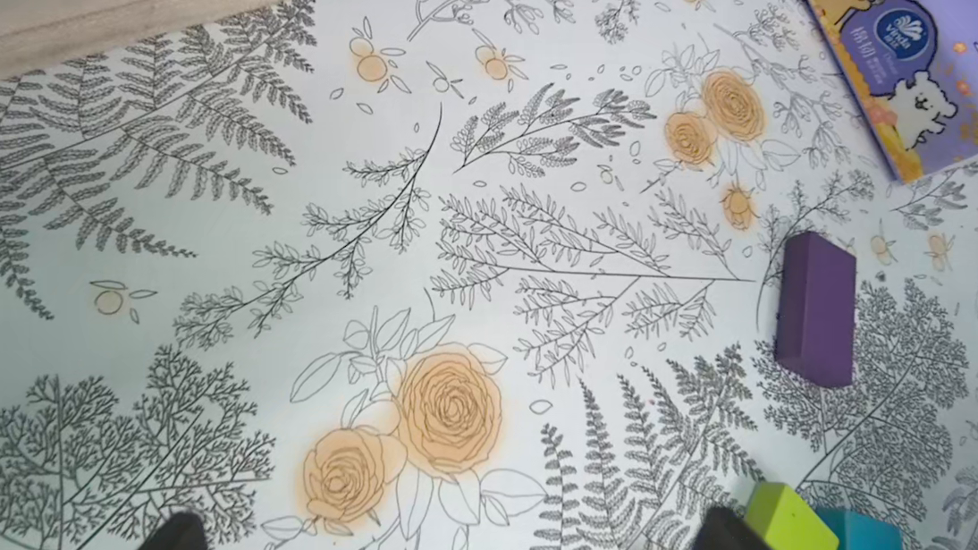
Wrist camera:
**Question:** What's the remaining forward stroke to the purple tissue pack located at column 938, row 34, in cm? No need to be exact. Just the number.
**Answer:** 25

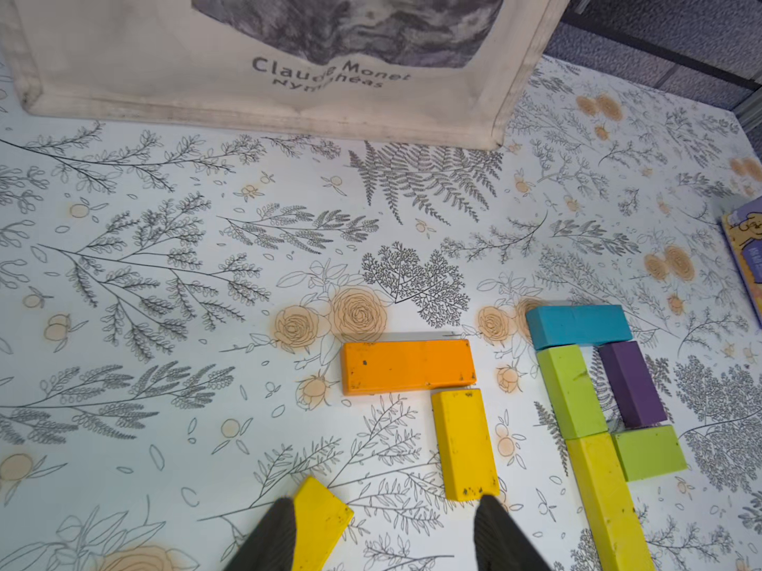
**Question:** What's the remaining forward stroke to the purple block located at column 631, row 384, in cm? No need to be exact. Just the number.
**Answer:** 16

